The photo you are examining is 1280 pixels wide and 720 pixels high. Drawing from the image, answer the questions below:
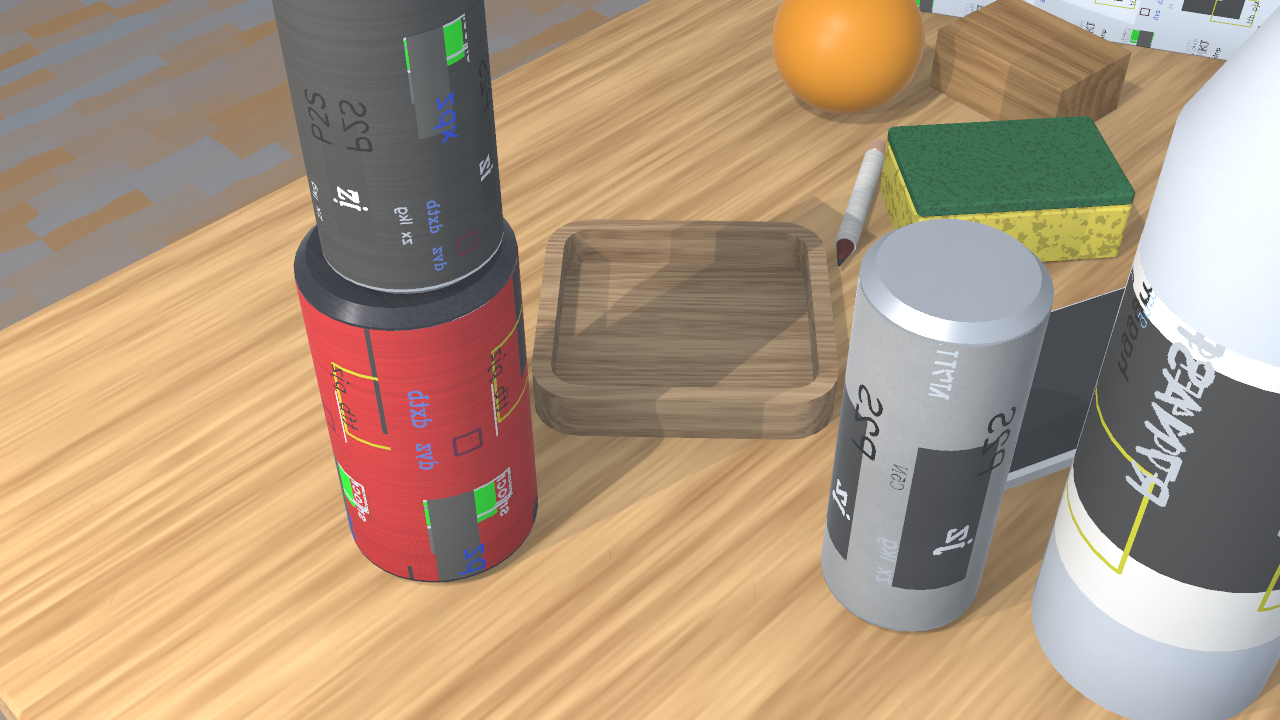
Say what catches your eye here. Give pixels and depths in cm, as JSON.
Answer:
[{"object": "can", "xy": [426, 413], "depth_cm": 41.5}]

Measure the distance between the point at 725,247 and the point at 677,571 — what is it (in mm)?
165

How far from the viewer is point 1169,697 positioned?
0.422 m

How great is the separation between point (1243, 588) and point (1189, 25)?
418 mm

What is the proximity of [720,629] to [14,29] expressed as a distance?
2.149 meters

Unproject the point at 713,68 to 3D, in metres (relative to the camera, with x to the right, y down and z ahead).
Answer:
(0.038, -0.149, 0.714)

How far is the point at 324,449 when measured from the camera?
0.519 meters

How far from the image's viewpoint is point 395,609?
0.466 meters

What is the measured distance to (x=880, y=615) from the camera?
451 millimetres

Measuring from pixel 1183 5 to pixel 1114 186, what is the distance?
183 mm

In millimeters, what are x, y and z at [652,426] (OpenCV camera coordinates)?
(5, 25, 519)

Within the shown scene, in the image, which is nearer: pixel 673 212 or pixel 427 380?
pixel 427 380

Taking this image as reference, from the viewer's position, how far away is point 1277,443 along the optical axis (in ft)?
1.137

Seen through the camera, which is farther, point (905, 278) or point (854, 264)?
point (854, 264)

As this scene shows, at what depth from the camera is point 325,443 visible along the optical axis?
20.53 inches

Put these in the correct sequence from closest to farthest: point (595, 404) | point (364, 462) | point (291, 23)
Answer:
point (291, 23)
point (364, 462)
point (595, 404)

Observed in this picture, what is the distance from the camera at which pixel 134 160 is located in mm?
1974

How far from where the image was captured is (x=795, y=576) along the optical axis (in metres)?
0.475
